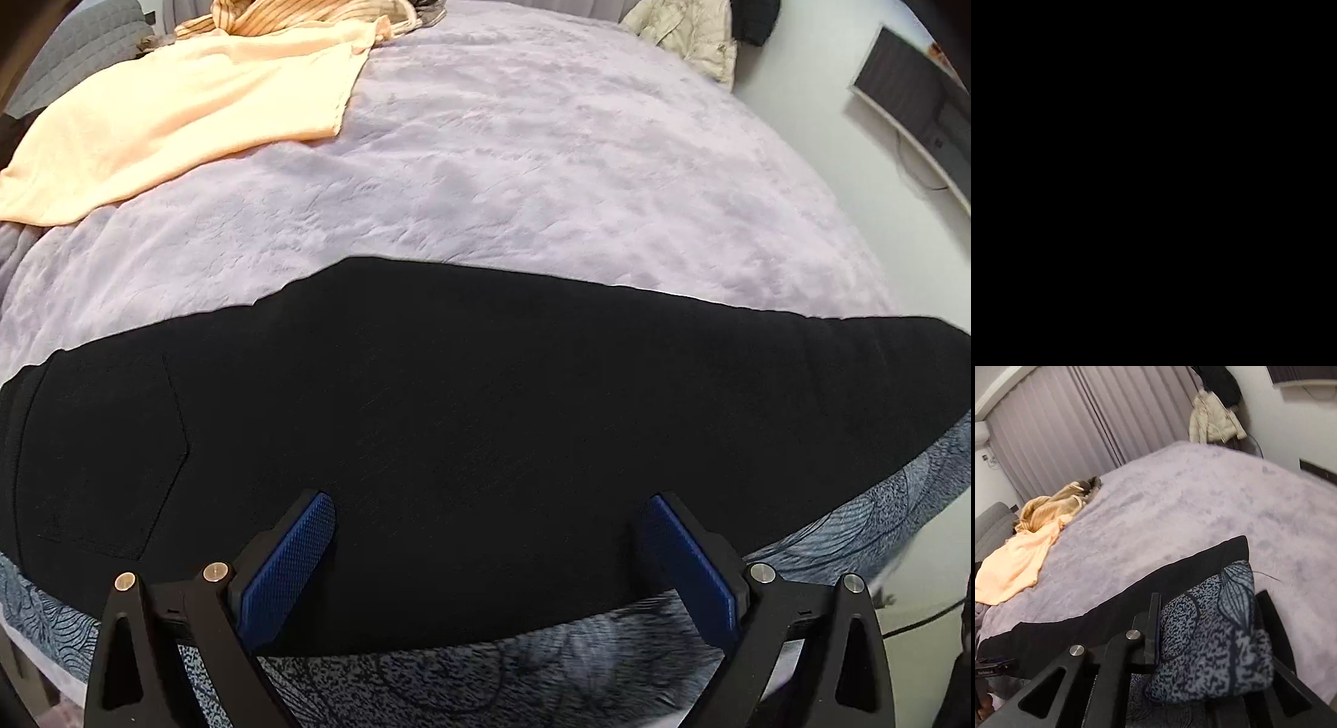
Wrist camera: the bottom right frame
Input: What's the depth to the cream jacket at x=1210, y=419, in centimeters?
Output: About 143.3 centimeters.
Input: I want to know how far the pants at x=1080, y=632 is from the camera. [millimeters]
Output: I'd say 245 millimeters.
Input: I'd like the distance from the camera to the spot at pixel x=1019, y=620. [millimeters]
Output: It's about 409 millimeters away.
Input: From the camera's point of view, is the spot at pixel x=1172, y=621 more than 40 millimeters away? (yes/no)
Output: yes
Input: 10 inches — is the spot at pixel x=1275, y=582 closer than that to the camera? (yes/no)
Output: yes
